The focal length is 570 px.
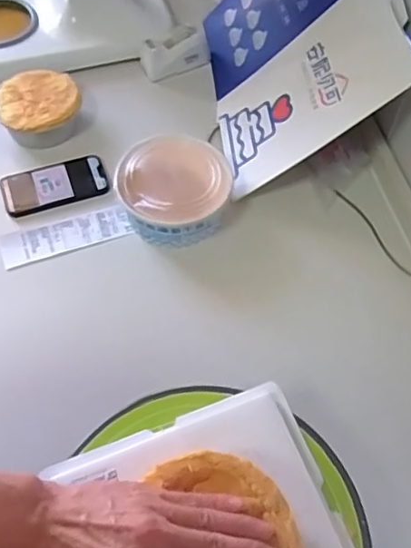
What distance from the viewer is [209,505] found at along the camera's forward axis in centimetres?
44.0

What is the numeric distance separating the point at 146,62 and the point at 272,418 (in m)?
0.673

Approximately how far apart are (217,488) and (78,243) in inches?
18.22

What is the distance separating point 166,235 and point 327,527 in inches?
16.73

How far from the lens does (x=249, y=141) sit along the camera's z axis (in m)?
0.881

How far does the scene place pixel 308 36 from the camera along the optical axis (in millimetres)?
849

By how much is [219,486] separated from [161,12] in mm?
830

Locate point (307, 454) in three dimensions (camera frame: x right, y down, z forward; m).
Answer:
(0.096, 0.170, 0.538)

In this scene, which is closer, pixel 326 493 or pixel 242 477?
pixel 242 477

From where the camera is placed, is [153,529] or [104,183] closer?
[153,529]

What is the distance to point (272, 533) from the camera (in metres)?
0.437

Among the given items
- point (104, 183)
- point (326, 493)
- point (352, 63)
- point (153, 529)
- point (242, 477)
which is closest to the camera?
point (153, 529)

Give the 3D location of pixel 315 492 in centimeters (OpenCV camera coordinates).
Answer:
(10.0, 19.7, 51.7)

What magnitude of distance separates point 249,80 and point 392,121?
0.798 ft

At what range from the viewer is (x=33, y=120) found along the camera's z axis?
877 mm

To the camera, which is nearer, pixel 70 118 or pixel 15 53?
pixel 70 118

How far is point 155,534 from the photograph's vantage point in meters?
0.402

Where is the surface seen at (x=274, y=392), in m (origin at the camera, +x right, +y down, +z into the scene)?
(0.068, 0.116, 0.560)

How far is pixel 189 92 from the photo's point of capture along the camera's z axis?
0.976 meters

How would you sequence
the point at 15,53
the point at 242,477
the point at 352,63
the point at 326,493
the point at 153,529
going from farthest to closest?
the point at 15,53 > the point at 352,63 > the point at 326,493 > the point at 242,477 > the point at 153,529

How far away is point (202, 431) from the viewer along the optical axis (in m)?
0.545

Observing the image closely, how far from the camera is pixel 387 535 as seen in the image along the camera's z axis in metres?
0.667

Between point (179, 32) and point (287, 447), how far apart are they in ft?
2.370
